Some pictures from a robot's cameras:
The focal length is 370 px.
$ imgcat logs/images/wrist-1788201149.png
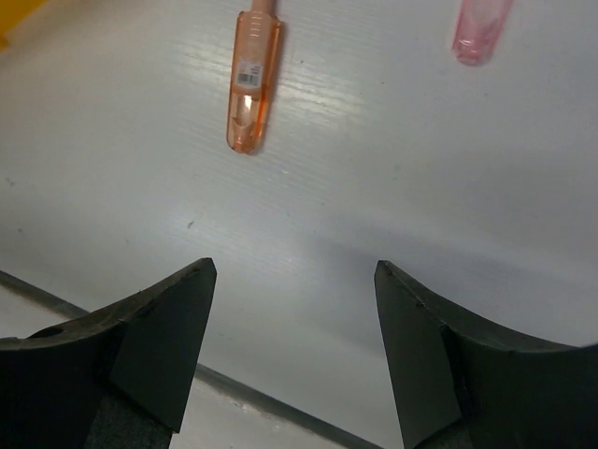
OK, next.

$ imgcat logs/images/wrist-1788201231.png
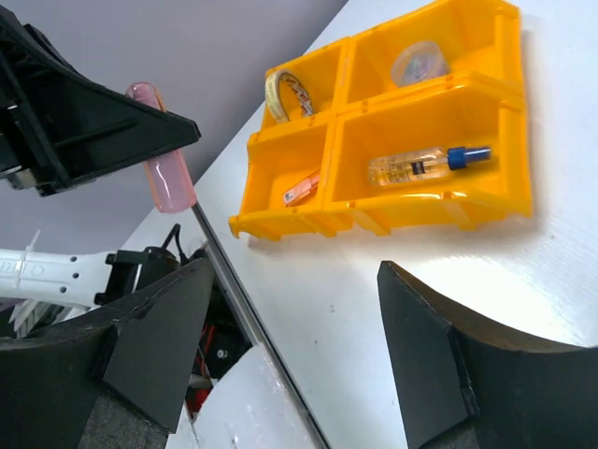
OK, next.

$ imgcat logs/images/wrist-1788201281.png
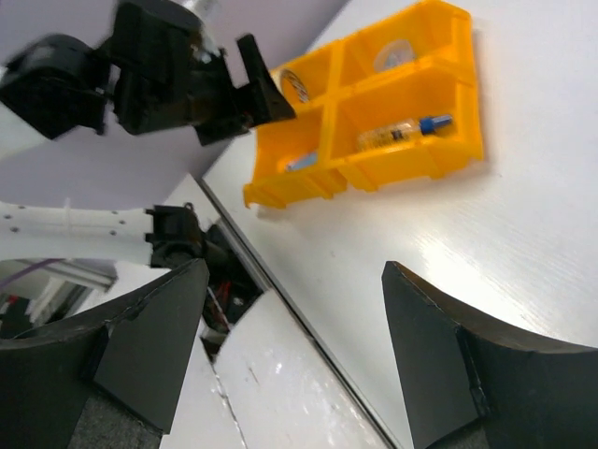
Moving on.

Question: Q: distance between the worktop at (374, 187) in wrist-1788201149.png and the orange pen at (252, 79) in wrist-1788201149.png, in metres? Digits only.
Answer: 0.10

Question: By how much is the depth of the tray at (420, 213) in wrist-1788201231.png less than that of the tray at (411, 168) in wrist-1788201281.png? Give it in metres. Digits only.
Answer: 0.10

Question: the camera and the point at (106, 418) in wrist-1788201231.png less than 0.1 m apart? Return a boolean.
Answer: True

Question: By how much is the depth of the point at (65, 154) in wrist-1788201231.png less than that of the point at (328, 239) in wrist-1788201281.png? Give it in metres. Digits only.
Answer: 0.30

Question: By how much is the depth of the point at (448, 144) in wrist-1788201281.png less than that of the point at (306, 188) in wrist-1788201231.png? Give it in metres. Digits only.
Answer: 0.09

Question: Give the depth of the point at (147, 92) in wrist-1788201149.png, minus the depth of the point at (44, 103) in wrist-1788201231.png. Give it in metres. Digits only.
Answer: 0.05

